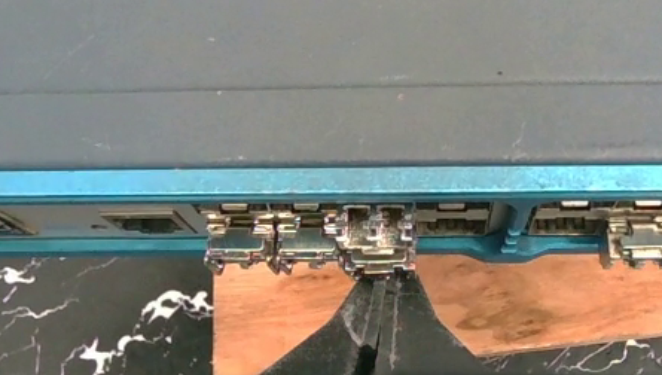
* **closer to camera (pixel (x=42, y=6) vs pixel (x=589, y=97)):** Pixel (x=589, y=97).
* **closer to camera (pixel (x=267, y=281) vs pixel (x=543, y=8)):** Pixel (x=543, y=8).
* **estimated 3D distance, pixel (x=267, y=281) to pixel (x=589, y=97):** 329 mm.
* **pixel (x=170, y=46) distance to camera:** 124 mm.
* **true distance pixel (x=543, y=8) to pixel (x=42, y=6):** 95 mm.
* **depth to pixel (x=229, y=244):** 130 mm.
